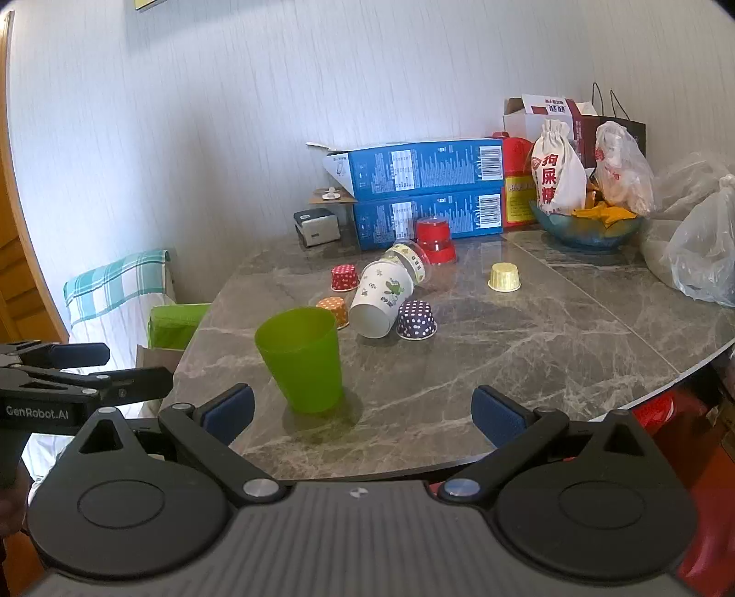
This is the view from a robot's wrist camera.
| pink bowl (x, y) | Not found. |
| the white patterned paper cup located at (381, 299) depth value | 38.6 centimetres. |
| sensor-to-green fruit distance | Not in the image. |
| measured depth of the bowl | 47.9 centimetres. |
| red upturned cup position in the image | (435, 241) |
